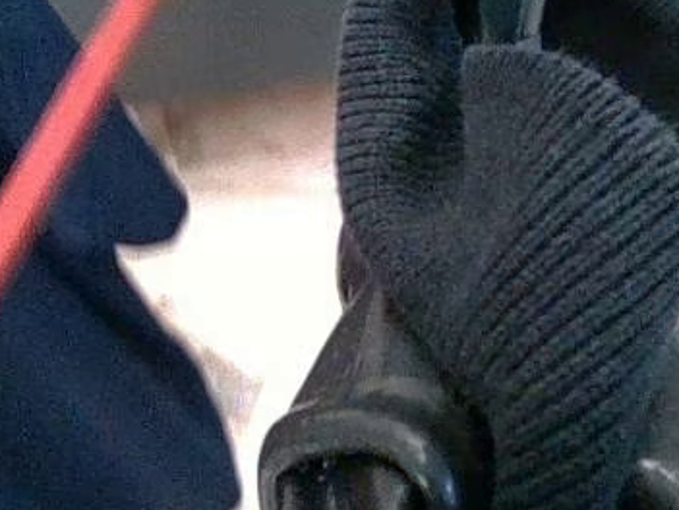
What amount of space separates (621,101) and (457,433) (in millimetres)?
27

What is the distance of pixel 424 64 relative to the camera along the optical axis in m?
0.070

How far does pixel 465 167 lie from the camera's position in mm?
66

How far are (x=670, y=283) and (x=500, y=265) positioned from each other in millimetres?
12

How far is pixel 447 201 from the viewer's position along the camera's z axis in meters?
0.066

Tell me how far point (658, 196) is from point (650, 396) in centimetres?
1.6

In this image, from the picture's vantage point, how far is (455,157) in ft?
0.226

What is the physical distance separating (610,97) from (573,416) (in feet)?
0.076

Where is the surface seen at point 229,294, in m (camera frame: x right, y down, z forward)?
(-0.140, 0.050, 1.021)

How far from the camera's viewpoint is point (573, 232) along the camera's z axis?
0.186ft

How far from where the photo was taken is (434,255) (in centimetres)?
6.4

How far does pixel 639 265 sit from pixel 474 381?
15 millimetres

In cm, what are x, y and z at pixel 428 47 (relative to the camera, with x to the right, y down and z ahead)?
(0.8, -1.9, 7.1)

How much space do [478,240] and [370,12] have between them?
25 mm

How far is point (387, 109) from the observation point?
7.0 cm

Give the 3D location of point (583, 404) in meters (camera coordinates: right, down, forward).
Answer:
(0.017, 0.011, 0.056)

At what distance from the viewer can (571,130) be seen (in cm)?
5.7

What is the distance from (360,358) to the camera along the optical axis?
63 millimetres
